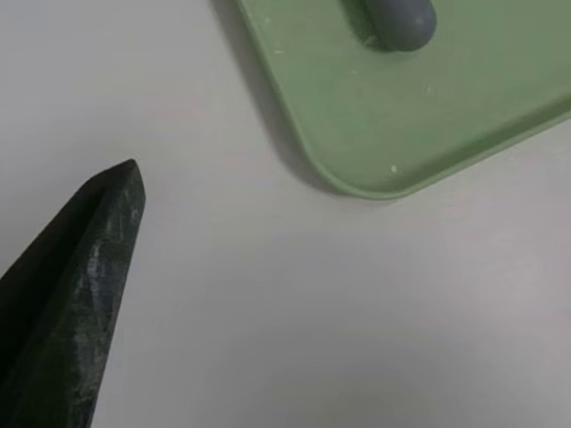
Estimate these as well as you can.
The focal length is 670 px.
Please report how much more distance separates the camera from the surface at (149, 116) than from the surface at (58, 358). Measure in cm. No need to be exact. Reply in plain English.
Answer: Looks like 17 cm.
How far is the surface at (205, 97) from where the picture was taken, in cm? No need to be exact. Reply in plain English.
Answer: Approximately 26 cm.
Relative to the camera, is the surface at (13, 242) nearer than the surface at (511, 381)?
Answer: Yes
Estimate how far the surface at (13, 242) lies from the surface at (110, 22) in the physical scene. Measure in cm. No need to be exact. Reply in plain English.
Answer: The distance is about 9 cm.
